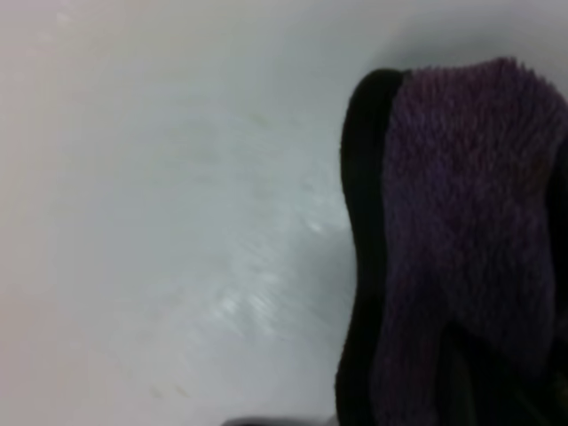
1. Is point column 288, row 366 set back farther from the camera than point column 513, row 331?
Yes
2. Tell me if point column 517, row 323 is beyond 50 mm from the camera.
Yes
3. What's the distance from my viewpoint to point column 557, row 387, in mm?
Approx. 107 mm
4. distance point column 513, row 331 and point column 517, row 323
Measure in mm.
Approx. 2 mm
